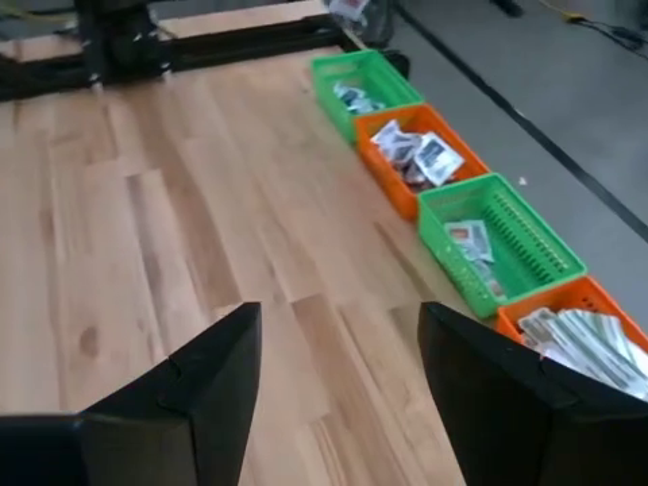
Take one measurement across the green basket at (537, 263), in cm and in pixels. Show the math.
Physical size ~ 11.8 cm
Edges: (447, 273), (533, 212)
Apparent size = sqrt((533 - 447)**2 + (273 - 212)**2) = 105 px
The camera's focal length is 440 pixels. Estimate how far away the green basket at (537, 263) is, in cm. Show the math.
Depth = focal length * physical size / apparent size = 440 * 11.8 / 105 = 49.4 cm
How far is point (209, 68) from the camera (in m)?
0.73
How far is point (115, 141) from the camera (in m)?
0.60
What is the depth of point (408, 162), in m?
0.53
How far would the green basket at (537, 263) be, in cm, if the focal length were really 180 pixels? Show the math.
Depth = focal length * physical size / apparent size = 180 * 11.8 / 105 = 20.2 cm
